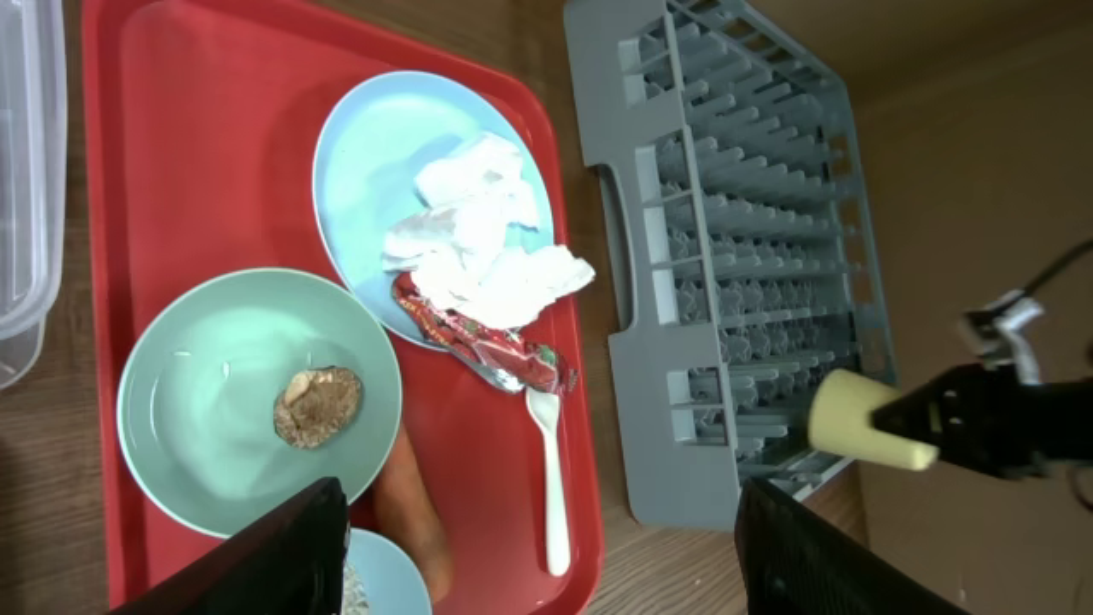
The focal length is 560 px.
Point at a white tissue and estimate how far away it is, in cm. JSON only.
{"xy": [480, 279], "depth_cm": 35.3}
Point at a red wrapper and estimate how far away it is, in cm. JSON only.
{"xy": [490, 347], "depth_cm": 35.7}
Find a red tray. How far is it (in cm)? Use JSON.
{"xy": [217, 76], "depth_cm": 29.1}
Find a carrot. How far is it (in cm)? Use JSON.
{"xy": [407, 520], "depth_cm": 29.6}
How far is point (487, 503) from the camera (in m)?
0.372
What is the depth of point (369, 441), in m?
0.285
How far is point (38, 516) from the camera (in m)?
0.223
